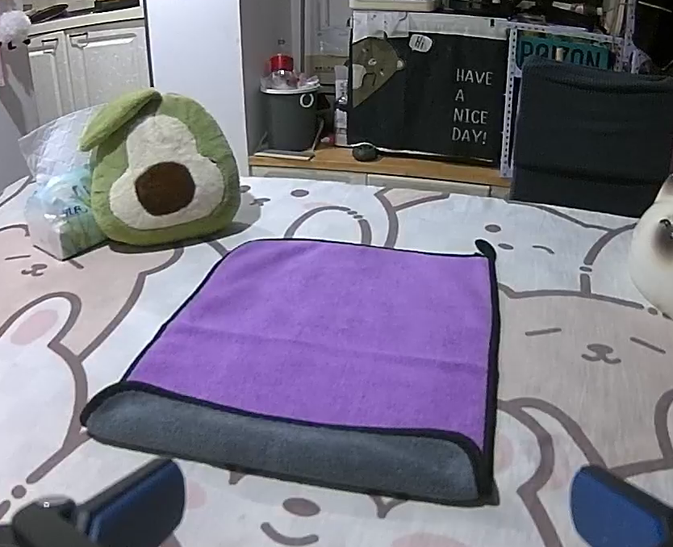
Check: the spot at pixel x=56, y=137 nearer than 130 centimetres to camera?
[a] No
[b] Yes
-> [b]
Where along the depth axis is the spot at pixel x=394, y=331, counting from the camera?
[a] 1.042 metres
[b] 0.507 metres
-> [b]
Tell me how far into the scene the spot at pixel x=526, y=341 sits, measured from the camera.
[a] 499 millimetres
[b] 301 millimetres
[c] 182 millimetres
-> [a]
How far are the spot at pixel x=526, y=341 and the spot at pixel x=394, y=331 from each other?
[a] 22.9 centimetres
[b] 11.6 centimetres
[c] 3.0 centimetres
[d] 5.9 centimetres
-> [b]
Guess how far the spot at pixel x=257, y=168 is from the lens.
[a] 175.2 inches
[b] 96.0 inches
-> [b]
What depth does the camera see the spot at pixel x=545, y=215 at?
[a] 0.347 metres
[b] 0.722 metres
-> [b]
